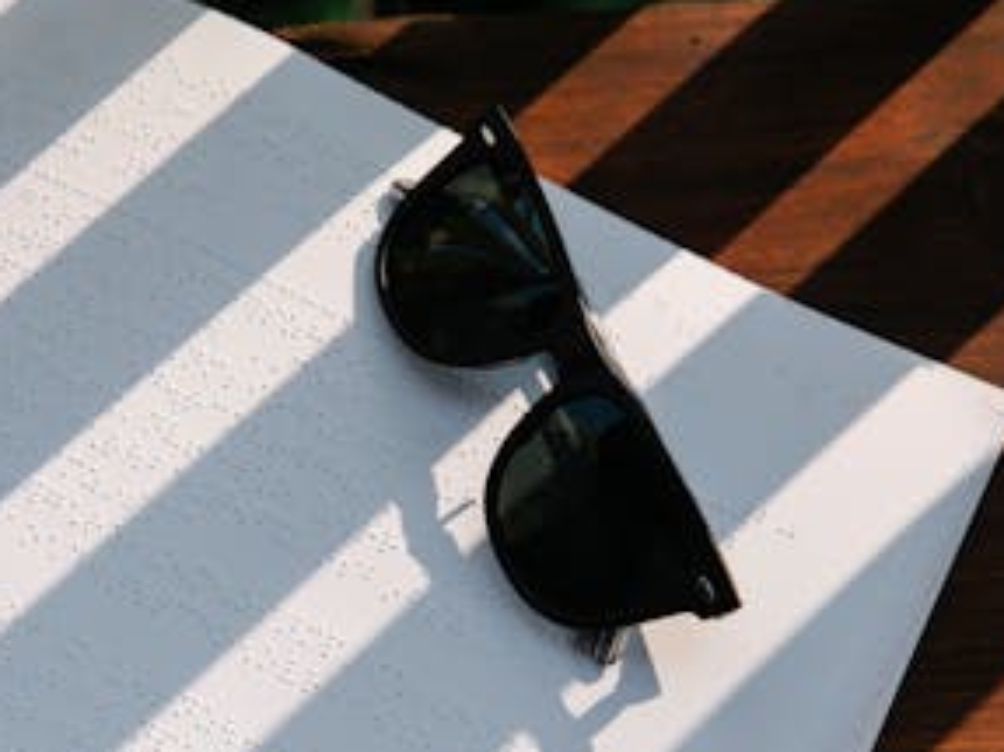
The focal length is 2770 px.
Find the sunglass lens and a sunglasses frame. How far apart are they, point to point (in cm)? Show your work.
Sunglass lens: pixel (599, 519), depth ≈ 69.0 cm
Sunglasses frame: pixel (571, 382), depth ≈ 69.3 cm
Difference in the image plane ≈ 3.5 cm
Depth difference = 69.3 - 69.0 = 0.3 cm
Distance = √(difference in the image plane² + depth difference²) = √(3.5² + 0.3²) = 3.5 cm
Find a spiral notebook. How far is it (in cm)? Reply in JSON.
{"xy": [201, 575], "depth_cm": 70.5}
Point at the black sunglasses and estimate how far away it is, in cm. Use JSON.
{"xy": [578, 431], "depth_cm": 69.2}
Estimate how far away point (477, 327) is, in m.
0.712
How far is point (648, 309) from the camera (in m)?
0.725
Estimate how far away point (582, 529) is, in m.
0.692
